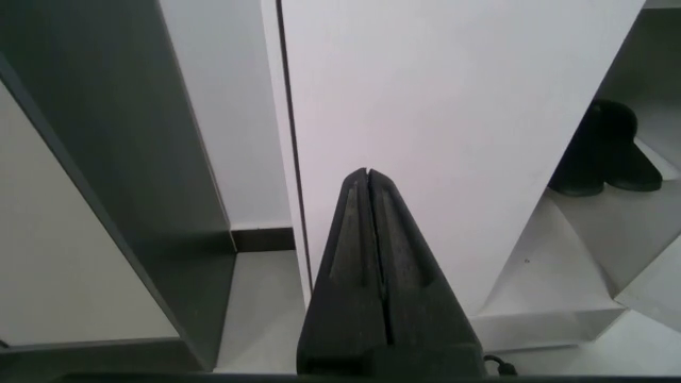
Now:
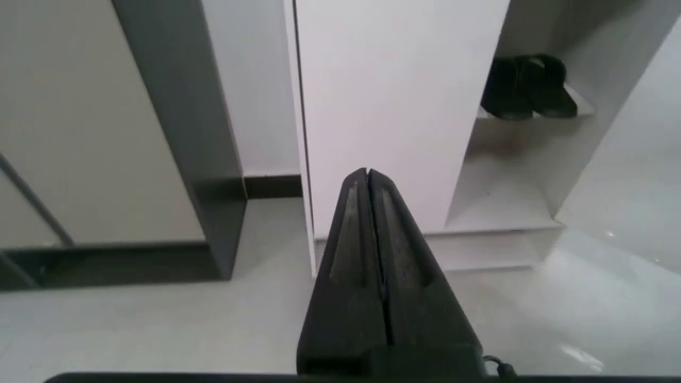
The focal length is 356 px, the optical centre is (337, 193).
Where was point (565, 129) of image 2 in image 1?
[632, 192]
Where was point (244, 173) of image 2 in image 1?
[231, 226]
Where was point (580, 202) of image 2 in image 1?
[656, 289]
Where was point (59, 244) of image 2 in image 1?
out of view
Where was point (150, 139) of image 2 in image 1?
[90, 240]
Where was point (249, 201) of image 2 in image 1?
[239, 255]
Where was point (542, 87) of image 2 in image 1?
[610, 146]
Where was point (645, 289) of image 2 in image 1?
out of view
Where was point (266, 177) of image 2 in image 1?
[258, 230]
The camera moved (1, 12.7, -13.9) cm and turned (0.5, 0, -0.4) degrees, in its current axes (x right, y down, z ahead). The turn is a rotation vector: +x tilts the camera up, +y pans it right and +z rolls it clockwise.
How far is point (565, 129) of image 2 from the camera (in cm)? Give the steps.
In image 1: (632, 192)
Lens distortion: small
Corrected for the turn = (632, 192) rotated by (-0.5, 0, 0.4) degrees = (632, 197)
Shift in y = 197 − 129 = 68 px
Pixels from centre = 197 − 193 = 4 px
Depth = (focal length × move down − pixels from centre × move ahead) / shift = (356 × 12.7 − 4 × (-13.9)) / 68 = (4521.2 − (-55.6)) / 68 = 4576.8 / 68 = 67.3 cm
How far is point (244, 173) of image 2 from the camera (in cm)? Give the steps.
In image 1: (231, 226)
Lens distortion: small
Corrected for the turn = (231, 226) rotated by (-0.5, 0, 0.4) degrees = (231, 228)
Shift in y = 228 − 173 = 55 px
Pixels from centre = 228 − 193 = 35 px
Depth = (focal length × move down − pixels from centre × move ahead) / shift = (356 × 12.7 − 35 × (-13.9)) / 55 = (4521.2 − (-486.5)) / 55 = 5007.7 / 55 = 91.0 cm
